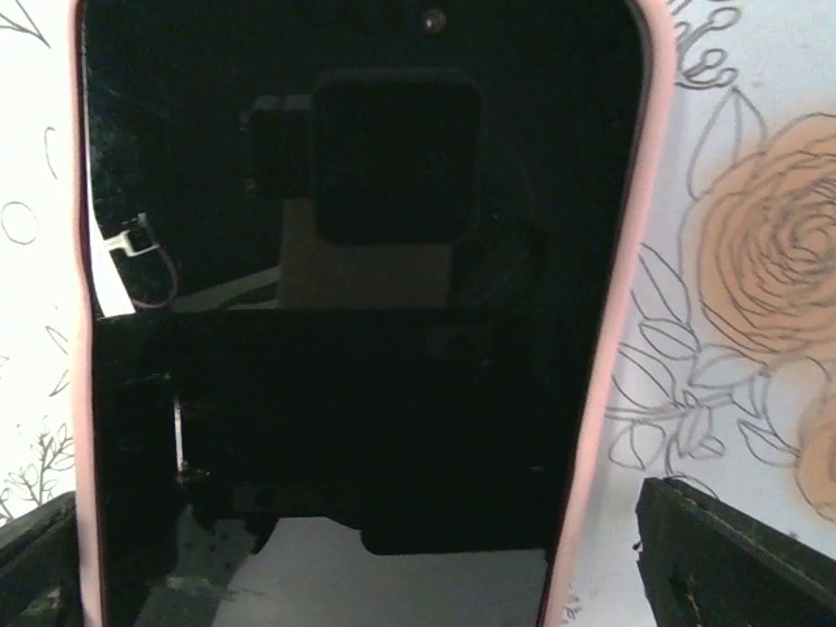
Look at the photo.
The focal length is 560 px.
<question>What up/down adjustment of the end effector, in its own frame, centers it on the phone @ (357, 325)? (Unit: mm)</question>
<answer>It's 33 mm up.</answer>
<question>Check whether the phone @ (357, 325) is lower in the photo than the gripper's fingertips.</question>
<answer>No.</answer>
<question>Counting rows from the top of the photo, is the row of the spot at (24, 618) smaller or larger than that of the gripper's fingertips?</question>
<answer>The row number is larger for the spot at (24, 618).</answer>
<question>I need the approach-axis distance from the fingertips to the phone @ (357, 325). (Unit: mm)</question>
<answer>About 6 mm along the axis.</answer>
